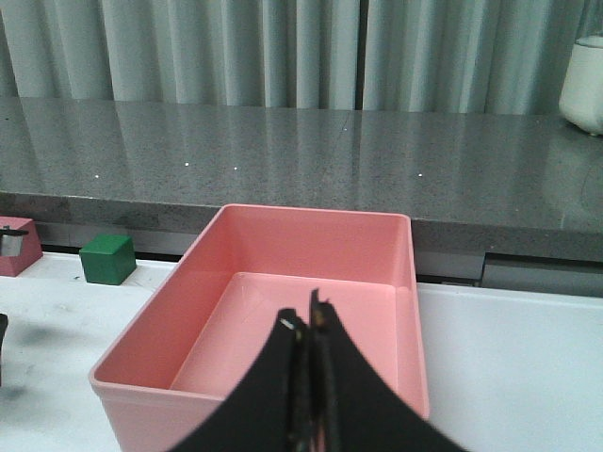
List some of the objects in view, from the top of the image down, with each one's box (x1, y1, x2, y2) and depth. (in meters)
1. pink plastic bin: [90, 204, 429, 452], 0.513 m
2. red block: [0, 217, 42, 277], 0.671 m
3. green block: [79, 234, 137, 285], 0.606 m

